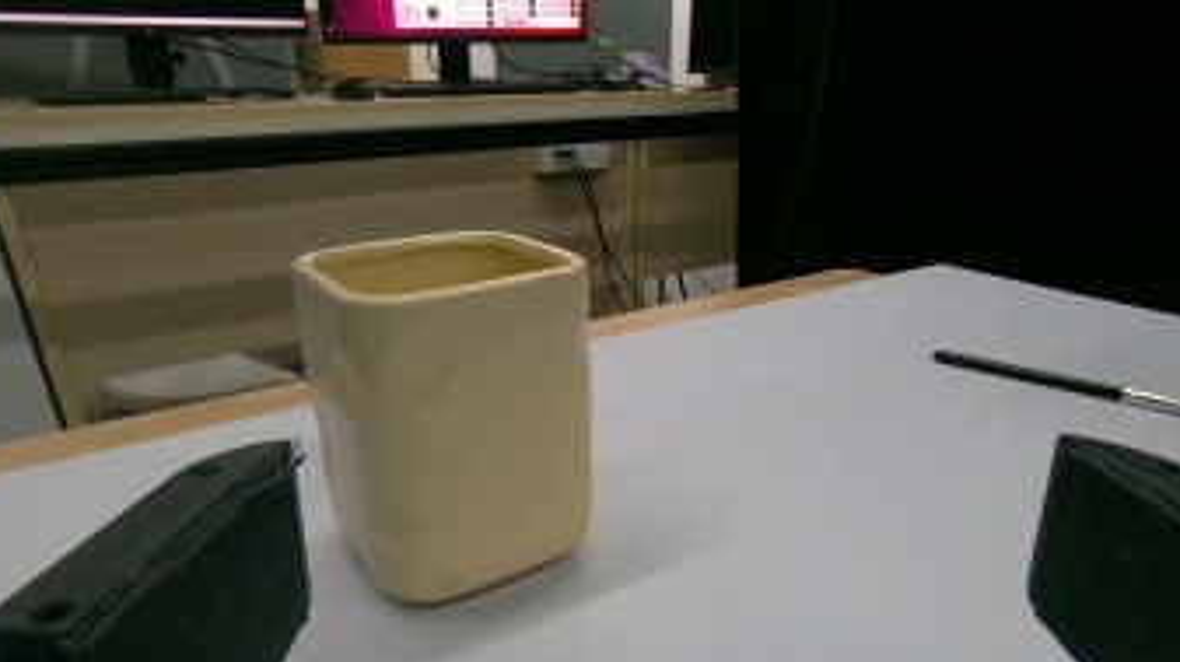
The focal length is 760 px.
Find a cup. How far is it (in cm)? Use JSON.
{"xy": [442, 313], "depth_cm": 21.6}
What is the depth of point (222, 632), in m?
0.072
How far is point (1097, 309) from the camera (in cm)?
56.2
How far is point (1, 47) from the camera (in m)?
1.652
